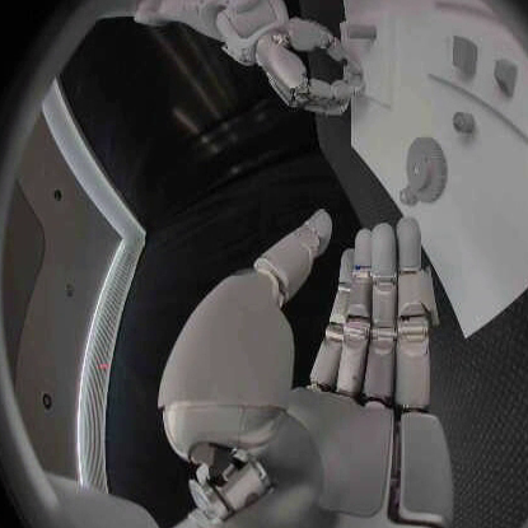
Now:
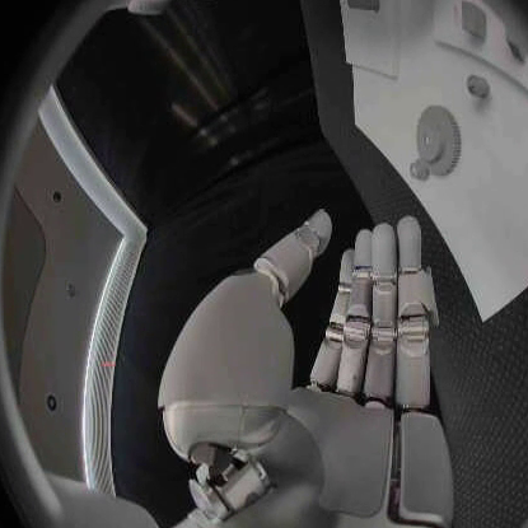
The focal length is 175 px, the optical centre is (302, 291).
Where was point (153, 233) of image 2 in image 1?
[152, 236]
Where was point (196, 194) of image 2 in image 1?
[196, 200]
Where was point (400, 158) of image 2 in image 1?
[391, 182]
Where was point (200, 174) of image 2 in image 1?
[200, 181]
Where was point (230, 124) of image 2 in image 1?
[232, 132]
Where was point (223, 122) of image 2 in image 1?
[225, 130]
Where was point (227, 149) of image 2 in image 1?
[227, 158]
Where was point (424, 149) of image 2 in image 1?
[413, 178]
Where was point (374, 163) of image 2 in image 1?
[368, 183]
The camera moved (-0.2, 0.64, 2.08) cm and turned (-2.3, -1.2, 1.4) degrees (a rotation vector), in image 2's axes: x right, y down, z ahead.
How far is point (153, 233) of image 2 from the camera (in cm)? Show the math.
Same point in image 1: (152, 236)
Lens distortion: too large to triangulate
Estimated depth ~ 158.6 cm
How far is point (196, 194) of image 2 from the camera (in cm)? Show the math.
Same point in image 1: (196, 200)
Lens distortion: too large to triangulate
Estimated depth ~ 152.2 cm
